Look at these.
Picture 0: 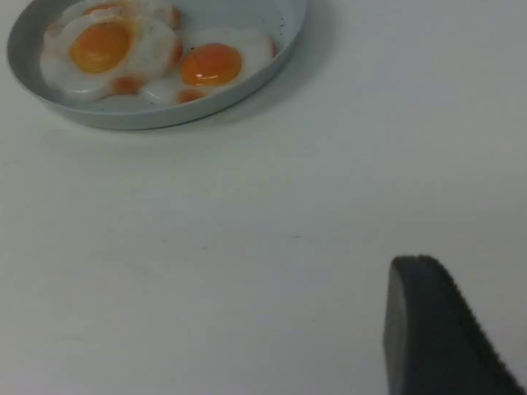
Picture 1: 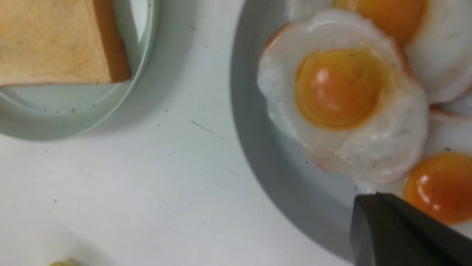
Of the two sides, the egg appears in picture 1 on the right.
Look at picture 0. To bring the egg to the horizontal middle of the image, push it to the right.
